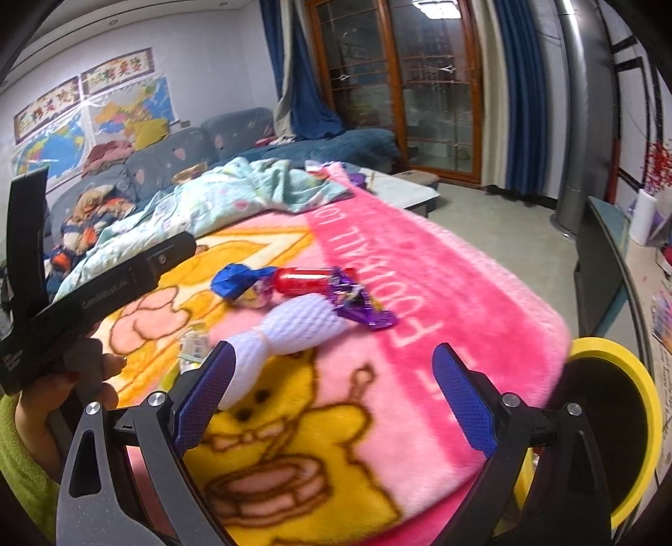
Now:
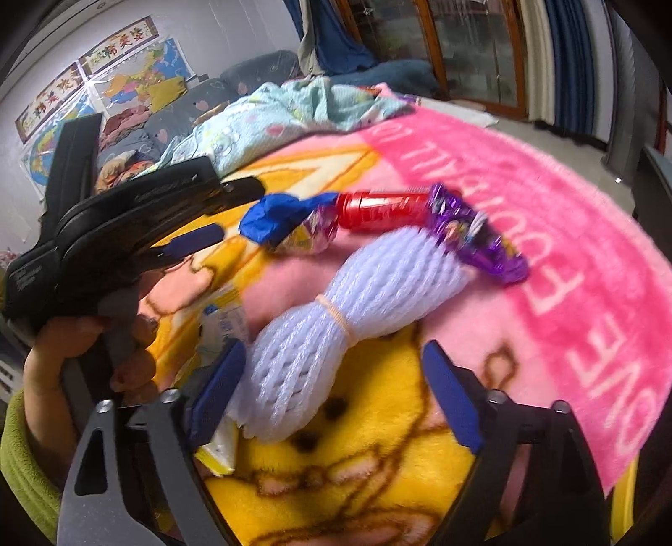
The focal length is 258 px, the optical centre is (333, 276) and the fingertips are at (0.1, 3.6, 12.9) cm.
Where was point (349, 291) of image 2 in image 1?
[270, 326]
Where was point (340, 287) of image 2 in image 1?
[266, 323]
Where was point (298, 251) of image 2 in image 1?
[248, 305]
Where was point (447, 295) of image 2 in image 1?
[331, 334]
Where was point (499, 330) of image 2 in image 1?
[365, 356]
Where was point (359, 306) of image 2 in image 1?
[274, 334]
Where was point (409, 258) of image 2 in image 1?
[308, 311]
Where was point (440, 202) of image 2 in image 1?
[335, 279]
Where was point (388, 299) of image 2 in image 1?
[291, 332]
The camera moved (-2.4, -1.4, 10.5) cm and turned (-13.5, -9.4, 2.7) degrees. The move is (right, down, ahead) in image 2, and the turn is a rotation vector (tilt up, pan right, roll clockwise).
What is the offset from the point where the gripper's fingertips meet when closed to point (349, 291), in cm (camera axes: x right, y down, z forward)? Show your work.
Same point in image 1: (270, 326)
Lens distortion: too large to triangulate
Depth ≈ 11.9 cm
Right of the camera = (x - centre x) · depth / focal length = (349 - 333) · 11.9 / 258 = 0.7 cm
Down from the camera = (y - centre y) · depth / focal length = (291 - 276) · 11.9 / 258 = 0.7 cm
Offset = (right, down, depth) - fingertips = (0.7, 0.7, 11.9) - (0.1, 3.6, 12.9) = (0.6, -2.9, -1.0) cm
Between the fingers? no
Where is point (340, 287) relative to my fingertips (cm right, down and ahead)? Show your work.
Same point in image 1: (266, 323)
Lens distortion: too large to triangulate
Depth ≈ 12.1 cm
Right of the camera = (x - centre x) · depth / focal length = (340 - 333) · 12.1 / 258 = 0.3 cm
Down from the camera = (y - centre y) · depth / focal length = (287 - 276) · 12.1 / 258 = 0.5 cm
Offset = (right, down, depth) - fingertips = (0.3, 0.5, 12.1) - (0.1, 3.6, 12.9) = (0.2, -3.1, -0.8) cm
Between the fingers? no
